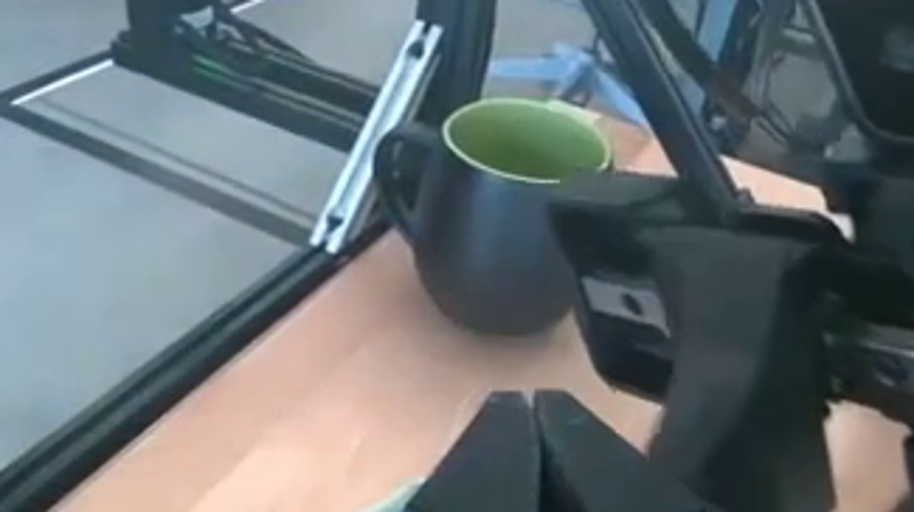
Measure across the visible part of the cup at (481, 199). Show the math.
Real size: about 11.9 cm
Opposite edges: (448, 317), (510, 100)
Apparent size = sqrt((510 - 448)^2 + (317 - 100)^2) = 226 px
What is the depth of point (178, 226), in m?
1.93
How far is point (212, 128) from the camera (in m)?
2.29
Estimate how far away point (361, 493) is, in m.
0.40
